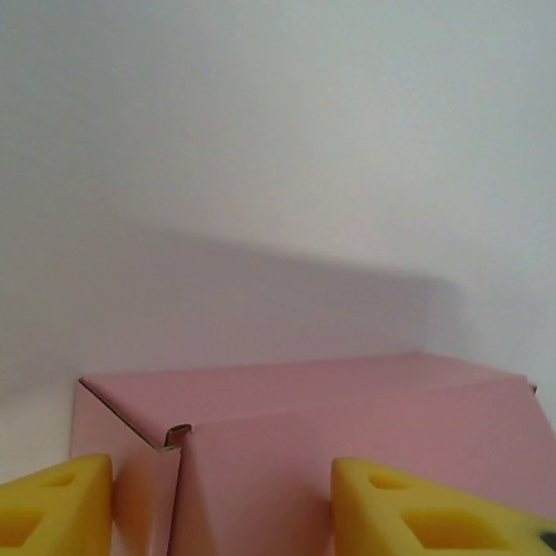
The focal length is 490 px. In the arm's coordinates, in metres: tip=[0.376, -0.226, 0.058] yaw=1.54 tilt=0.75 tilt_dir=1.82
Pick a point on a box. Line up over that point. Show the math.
Box: at (241, 527)
Going straight down, the gripper lands at: (231, 481)
Gap right in the picture: about -0.006 m, after correcting for the viewing angle (in raw pixels, the point is right of the landing spot)
Gap up in the picture: about 0.000 m
Picture right, in the arm's axes = (cos(yaw), sin(yaw)) = (cos(1.54), sin(1.54)) = (0.031, 1.000)
Picture up, in the arm's axes = (-sin(yaw), cos(yaw)) = (-1.000, 0.031)
Move = gap right * picture right + gap up * picture up = -0.006 * (0.031, 1.000) + 0.000 * (-1.000, 0.031) = (0.000, -0.006) m
New position = tip + move = (0.376, -0.226) + (0.000, -0.006) = (0.376, -0.232) m
Length of the move = sqrt(0.000^2 + (-0.006)^2) = 0.006 m
Lined up before moving (within 0.02 m)? 0.006 < 0.02, so yes
